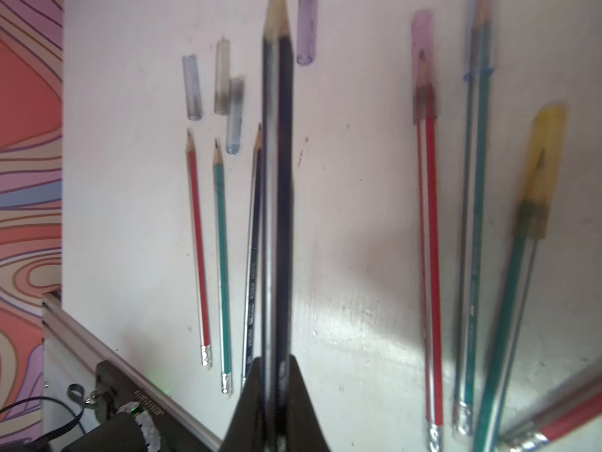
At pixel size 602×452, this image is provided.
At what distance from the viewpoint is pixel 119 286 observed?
26.8cm

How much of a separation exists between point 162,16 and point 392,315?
0.293m

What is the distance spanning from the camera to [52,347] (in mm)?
359

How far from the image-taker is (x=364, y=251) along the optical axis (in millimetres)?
146

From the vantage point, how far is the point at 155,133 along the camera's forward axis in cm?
22.8

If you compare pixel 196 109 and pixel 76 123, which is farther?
pixel 76 123

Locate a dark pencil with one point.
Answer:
(277, 196)

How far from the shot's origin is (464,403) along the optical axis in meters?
0.126

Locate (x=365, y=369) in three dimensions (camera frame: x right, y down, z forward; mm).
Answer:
(36, 76, 148)

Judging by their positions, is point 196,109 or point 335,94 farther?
point 196,109

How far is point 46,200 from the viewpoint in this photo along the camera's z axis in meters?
0.370

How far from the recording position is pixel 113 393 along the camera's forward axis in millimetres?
262

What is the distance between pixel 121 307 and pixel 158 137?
0.184m

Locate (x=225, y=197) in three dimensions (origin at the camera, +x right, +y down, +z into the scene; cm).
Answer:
(-6.0, -2.1, 19.1)

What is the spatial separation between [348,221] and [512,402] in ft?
0.340

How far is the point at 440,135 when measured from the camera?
0.128 metres

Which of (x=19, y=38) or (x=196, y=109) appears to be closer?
(x=196, y=109)

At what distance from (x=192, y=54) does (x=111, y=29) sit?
14.8cm
